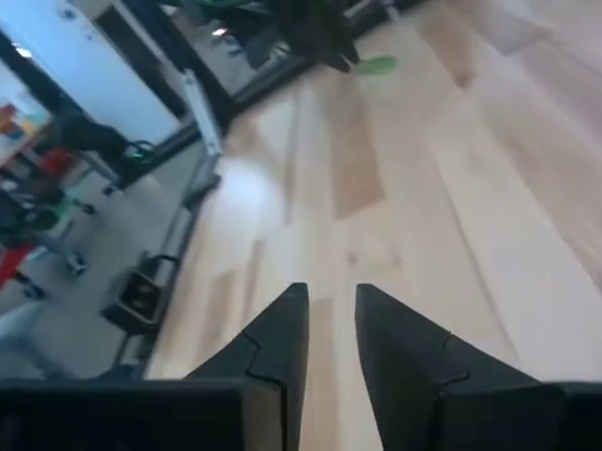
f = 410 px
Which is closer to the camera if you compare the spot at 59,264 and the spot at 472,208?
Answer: the spot at 472,208
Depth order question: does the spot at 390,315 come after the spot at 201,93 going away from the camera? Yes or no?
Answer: no
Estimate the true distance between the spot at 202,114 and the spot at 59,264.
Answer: 356.5 cm
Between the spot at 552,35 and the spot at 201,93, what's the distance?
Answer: 48.7 cm
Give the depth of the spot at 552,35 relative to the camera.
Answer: 34.5 cm
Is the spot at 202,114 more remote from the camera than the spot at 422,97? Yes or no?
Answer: yes
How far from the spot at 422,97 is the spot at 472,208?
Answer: 17.3 cm
